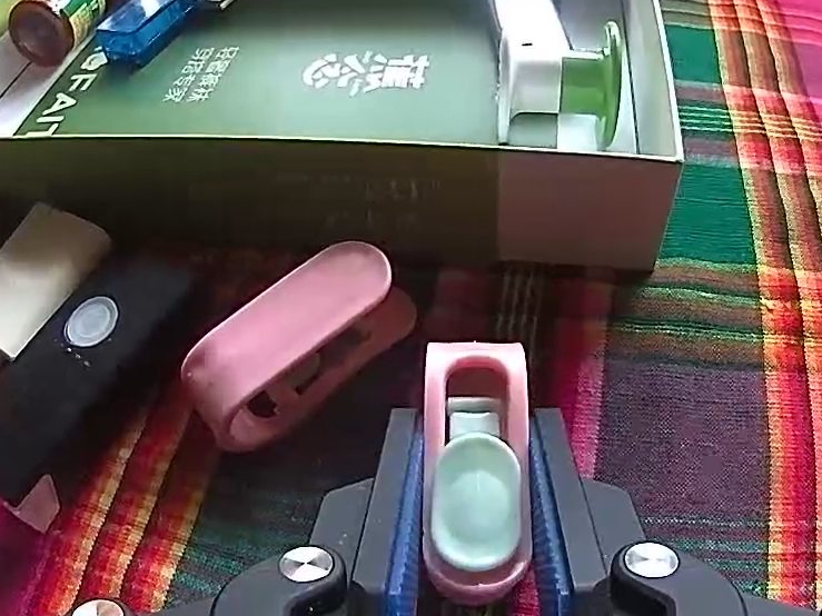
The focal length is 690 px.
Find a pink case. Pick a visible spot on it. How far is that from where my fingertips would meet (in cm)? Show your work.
Where the fingertips would meet: pixel (473, 447), depth ~ 12.9 cm
Pink case: pixel (333, 313), depth ~ 12.6 cm
Forward = object depth - fingertip depth = 12.6 - 12.9 = -0.3 cm
Right of the fingertips ~ -2.6 cm
Down from the fingertips ~ -2.6 cm
Straight-line distance = sqrt(forward**2 + right**2 + down**2) = sqrt((-0.3)**2 + (-2.6)**2 + (-2.6)**2) = 3.7 cm
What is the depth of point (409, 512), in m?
0.091
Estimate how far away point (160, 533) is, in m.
0.120
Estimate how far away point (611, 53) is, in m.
0.163
